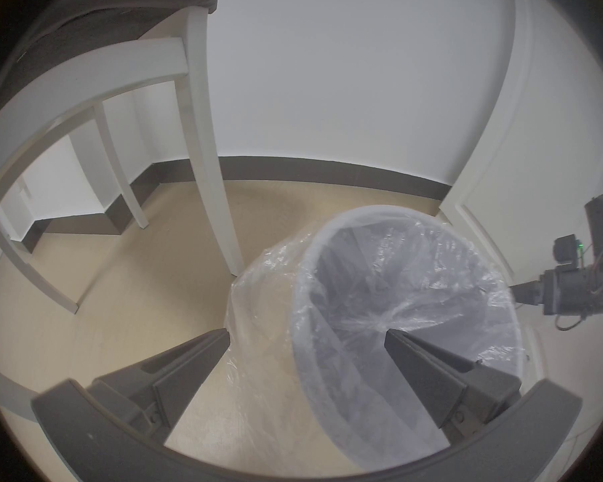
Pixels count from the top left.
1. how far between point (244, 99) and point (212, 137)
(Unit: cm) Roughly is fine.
I'd say 40 centimetres.
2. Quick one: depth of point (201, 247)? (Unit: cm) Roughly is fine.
About 40 centimetres.
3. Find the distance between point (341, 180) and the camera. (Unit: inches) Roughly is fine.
Somewhere near 25 inches.
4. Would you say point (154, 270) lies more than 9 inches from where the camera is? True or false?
True.
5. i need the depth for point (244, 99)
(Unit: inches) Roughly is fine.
16 inches.
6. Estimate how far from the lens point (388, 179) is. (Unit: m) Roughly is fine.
0.64 metres from the camera.
